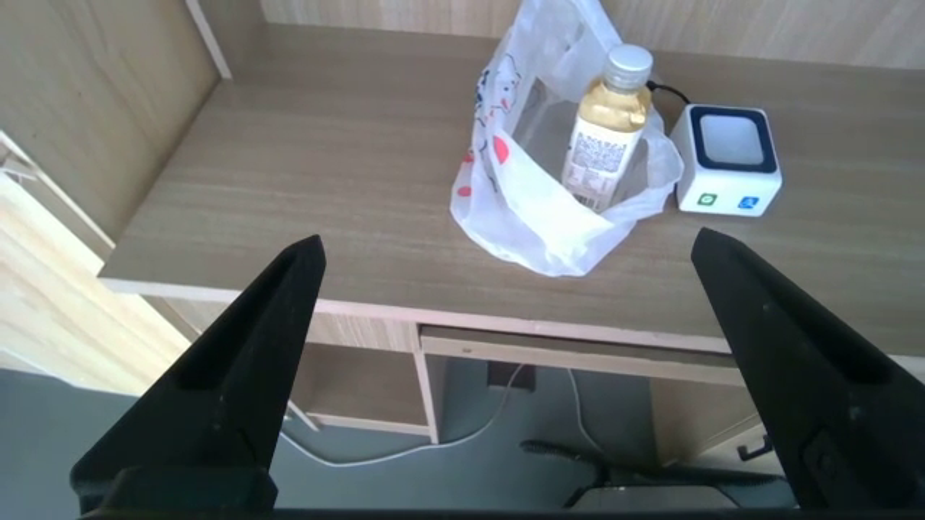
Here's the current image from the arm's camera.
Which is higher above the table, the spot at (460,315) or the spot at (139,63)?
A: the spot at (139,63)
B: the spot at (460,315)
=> A
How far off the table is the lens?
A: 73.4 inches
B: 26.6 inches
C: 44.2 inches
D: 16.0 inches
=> D
